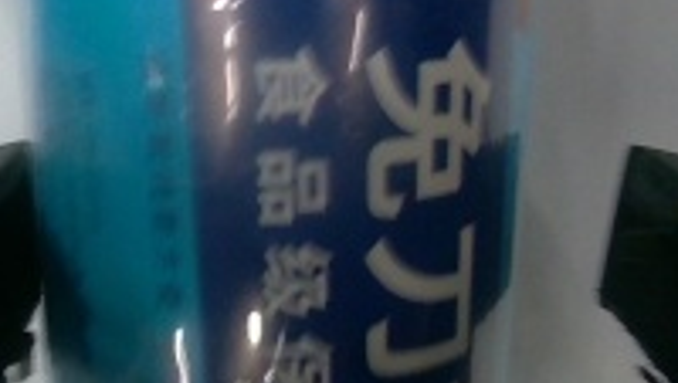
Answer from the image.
Operator: Which is closer: the tube at (296, 154), the spot at pixel (669, 323)?
Robot: The tube at (296, 154)
Operator: What's the camera depth reading for the spot at pixel (486, 15)?
Robot: 6.9 centimeters
Operator: Judging from the image, how far is the spot at pixel (442, 374) from the spot at pixel (591, 377)?
Robot: 7.8 centimeters
Operator: The spot at pixel (622, 374) — depth?
Robot: 14.5 centimeters
Operator: Out of the spot at pixel (425, 52) and the spot at pixel (591, 377), which is closer in?
Robot: The spot at pixel (425, 52)
